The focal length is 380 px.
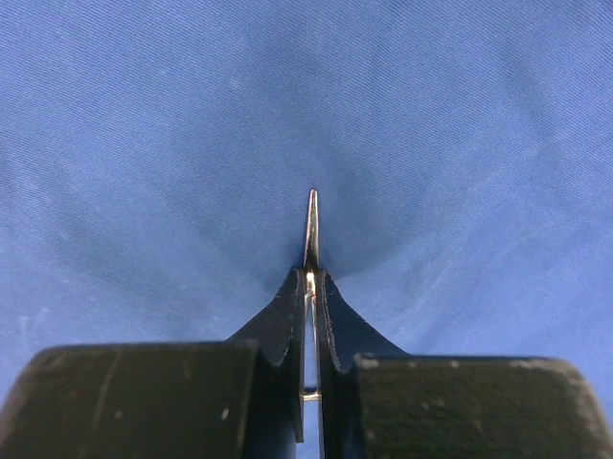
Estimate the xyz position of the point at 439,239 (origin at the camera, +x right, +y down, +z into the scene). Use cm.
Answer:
(4.7, 0.2, 14.2)

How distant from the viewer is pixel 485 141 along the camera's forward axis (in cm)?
12.6

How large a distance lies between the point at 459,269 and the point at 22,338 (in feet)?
0.578

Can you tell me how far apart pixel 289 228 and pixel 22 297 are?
105 millimetres

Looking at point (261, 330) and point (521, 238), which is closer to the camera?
point (261, 330)

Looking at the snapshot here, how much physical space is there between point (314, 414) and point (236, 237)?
0.338ft

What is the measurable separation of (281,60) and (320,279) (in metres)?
0.071

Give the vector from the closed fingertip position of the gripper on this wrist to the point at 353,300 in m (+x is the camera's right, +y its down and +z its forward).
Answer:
(0.017, 0.008, 0.003)

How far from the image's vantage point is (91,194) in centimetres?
12.4

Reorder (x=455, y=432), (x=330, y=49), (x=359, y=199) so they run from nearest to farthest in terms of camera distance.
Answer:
(x=455, y=432), (x=330, y=49), (x=359, y=199)

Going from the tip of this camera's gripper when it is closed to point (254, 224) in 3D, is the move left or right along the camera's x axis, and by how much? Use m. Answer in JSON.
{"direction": "left", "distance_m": 0.020}

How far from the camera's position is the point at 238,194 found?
0.127m

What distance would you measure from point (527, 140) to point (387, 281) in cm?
7.0

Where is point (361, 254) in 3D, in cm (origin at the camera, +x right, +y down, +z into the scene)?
(1.8, 0.7, 14.2)

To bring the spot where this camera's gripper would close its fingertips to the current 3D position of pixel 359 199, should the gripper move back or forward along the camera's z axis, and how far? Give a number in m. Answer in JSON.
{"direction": "back", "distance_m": 0.018}

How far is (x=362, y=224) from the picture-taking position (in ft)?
0.447

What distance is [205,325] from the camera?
0.153 meters

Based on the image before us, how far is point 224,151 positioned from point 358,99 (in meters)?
0.045

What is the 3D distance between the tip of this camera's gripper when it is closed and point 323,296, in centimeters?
3.7

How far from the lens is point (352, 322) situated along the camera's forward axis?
3.64 inches

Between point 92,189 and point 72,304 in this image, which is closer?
point 92,189

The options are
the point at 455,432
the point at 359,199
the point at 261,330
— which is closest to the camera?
the point at 455,432

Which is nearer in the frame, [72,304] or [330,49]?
[330,49]

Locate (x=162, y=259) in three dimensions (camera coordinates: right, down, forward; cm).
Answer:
(-5.5, 0.9, 13.7)

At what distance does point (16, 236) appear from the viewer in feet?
0.422

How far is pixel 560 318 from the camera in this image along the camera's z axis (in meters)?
0.166

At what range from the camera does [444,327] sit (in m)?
0.163
